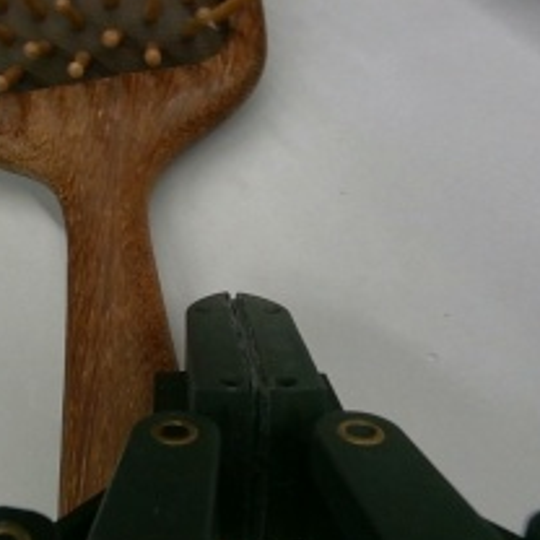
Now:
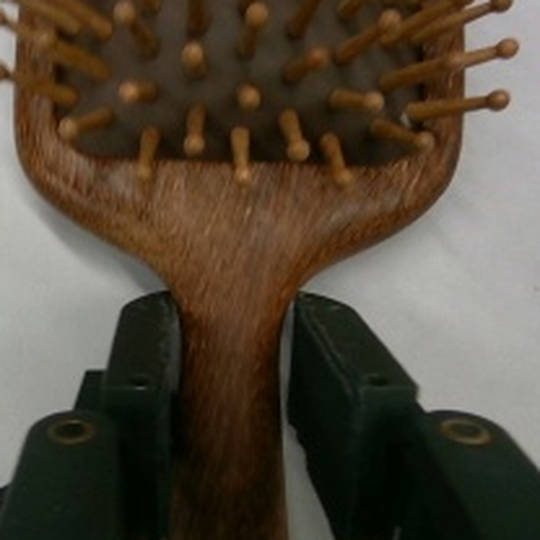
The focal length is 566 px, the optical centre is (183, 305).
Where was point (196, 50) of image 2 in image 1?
out of view
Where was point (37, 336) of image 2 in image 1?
out of view
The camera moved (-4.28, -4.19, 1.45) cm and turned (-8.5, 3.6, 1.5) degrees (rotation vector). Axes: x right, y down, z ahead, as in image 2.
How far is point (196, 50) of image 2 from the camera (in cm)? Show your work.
In image 1: out of view, so can't triangulate
Depth ≈ 8.2 cm
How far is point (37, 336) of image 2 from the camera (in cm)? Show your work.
In image 1: out of view, so can't triangulate
Depth ≈ 11.1 cm
